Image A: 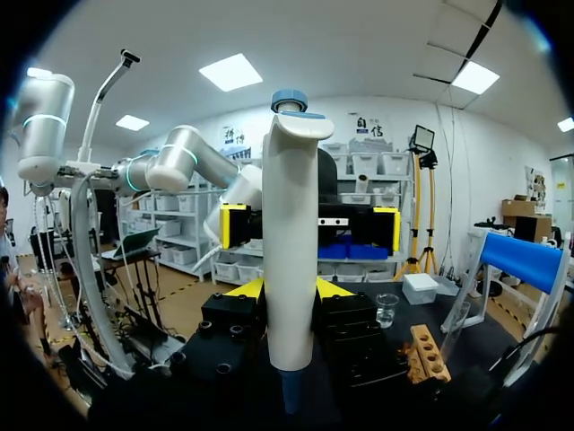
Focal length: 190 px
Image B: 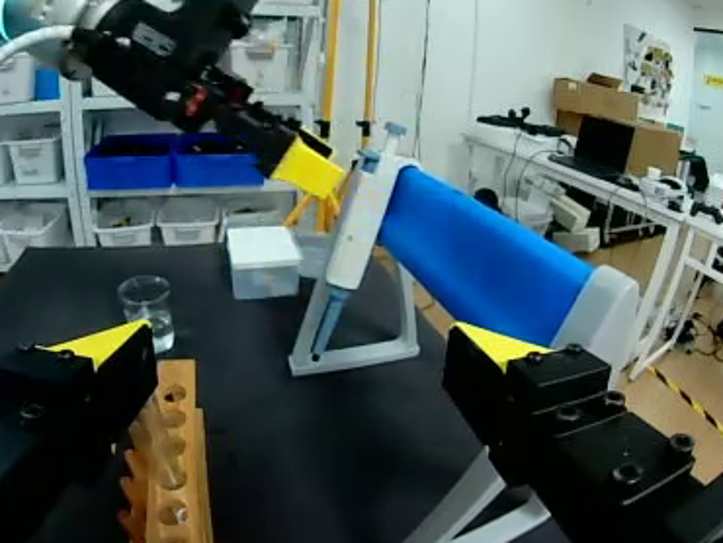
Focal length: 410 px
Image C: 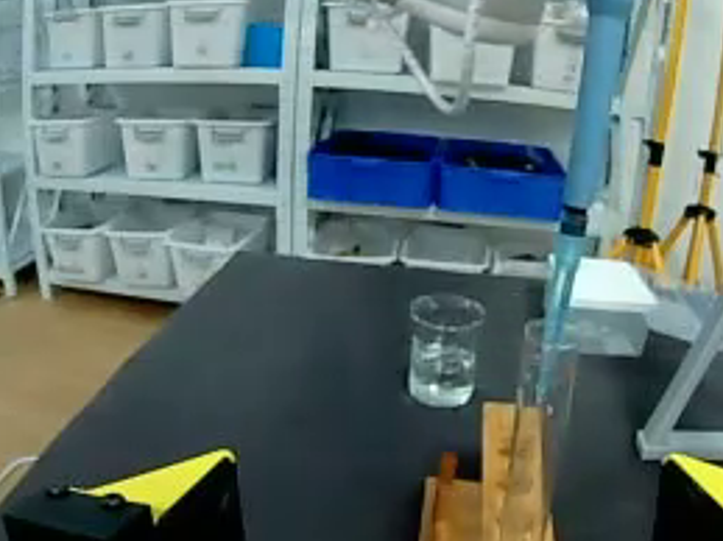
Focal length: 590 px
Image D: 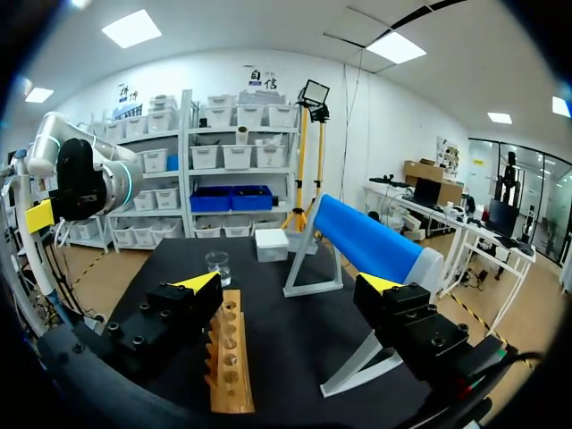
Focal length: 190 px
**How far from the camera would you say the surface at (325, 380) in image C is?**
0.54 metres

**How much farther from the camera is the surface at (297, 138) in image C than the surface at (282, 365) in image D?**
1.69 metres

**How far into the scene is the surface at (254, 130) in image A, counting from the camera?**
2.66 metres

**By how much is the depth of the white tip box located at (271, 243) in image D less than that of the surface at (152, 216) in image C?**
1.76 metres

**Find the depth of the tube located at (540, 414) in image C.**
0.20 metres

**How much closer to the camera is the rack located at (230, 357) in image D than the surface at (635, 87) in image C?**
1.80 metres

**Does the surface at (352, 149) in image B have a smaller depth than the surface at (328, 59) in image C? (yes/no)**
no

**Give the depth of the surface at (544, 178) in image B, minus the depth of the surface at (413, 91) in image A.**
1.16 metres

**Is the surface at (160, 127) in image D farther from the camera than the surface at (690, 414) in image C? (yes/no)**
yes

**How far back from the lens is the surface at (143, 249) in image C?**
2.14 metres

